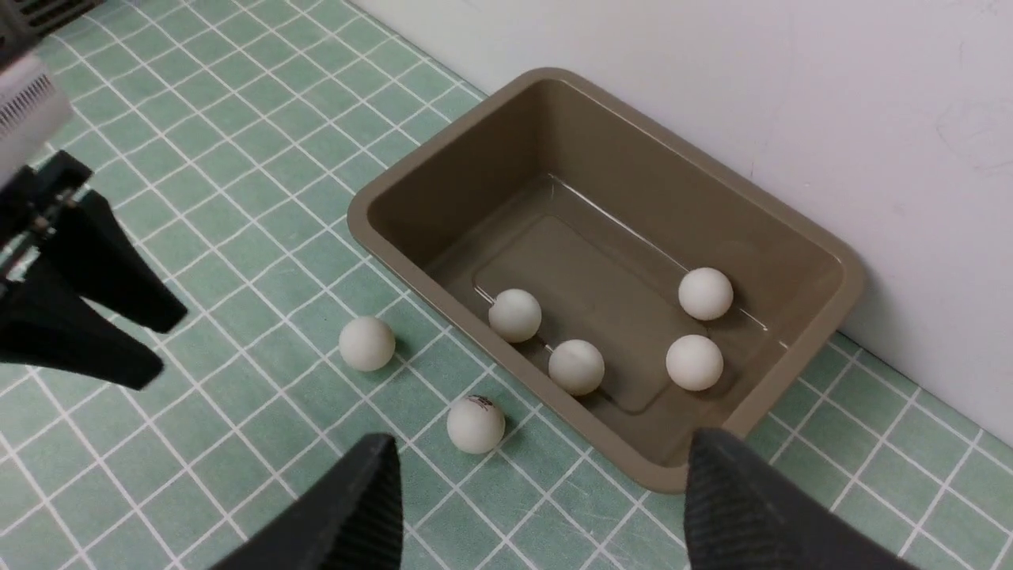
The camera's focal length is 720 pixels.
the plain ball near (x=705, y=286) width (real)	4.0 centimeters
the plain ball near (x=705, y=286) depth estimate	54.0 centimeters
